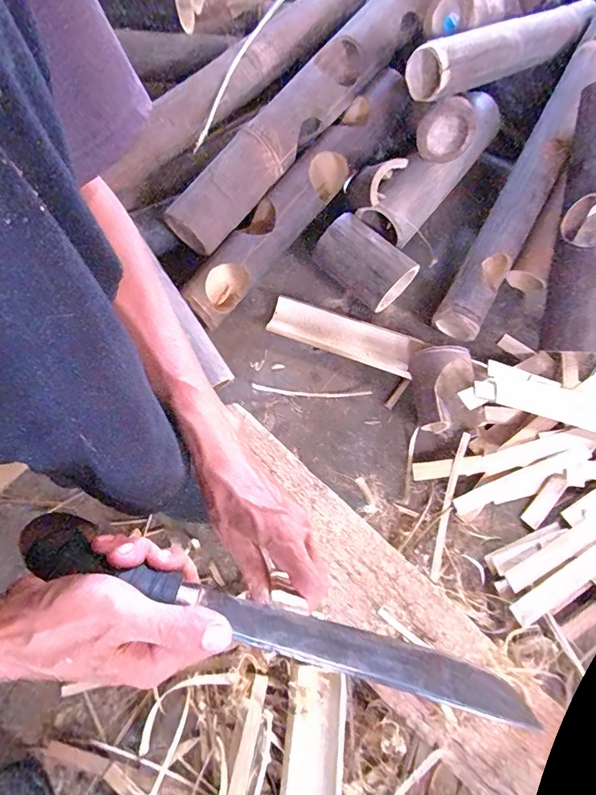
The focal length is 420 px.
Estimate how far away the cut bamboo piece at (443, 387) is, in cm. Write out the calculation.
Opposite edges: (430, 347), (445, 436)
Real span across the line of sight ≈ 11.4 cm
Span in the image = √((445 − 430)² + (436 − 347)²) = 90 px
Depth = focal length × real span ÷ span in the image = 420 × 11.4 ÷ 90 = 53.2 cm
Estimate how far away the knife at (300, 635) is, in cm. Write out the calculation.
Opposite edges: (20, 538), (524, 701)
Real span across the line of sight ≈ 31.8 cm
Span in the image = √((524 − 20)² + (701 − 538)²) = 530 px
Depth = focal length × real span ÷ span in the image = 420 × 31.8 ÷ 530 = 25.2 cm
